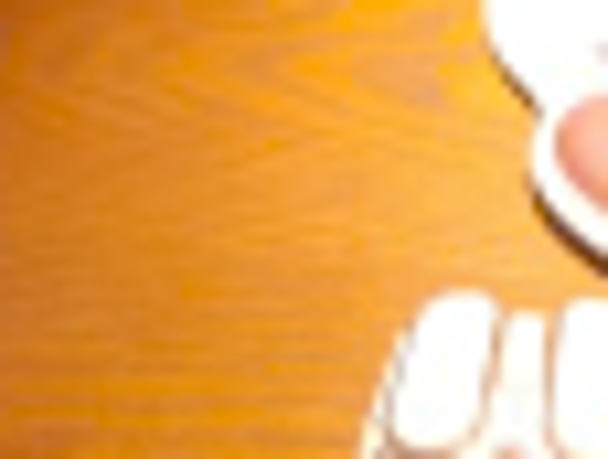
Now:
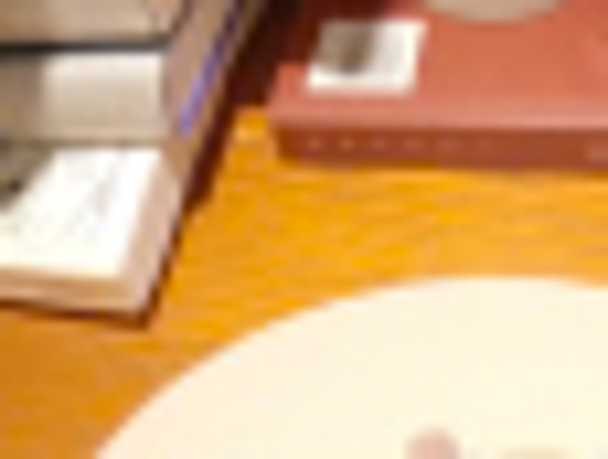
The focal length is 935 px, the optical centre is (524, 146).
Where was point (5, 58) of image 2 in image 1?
out of view
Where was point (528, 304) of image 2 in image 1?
out of view
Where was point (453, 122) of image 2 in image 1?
out of view
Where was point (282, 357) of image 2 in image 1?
out of view
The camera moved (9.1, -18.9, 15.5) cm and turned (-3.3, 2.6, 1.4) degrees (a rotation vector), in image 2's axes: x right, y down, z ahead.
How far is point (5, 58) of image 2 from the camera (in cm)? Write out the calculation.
In image 1: out of view, so can't triangulate
Depth ≈ 24.2 cm
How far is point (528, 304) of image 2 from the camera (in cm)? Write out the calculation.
In image 1: out of view, so can't triangulate
Depth ≈ 25.0 cm
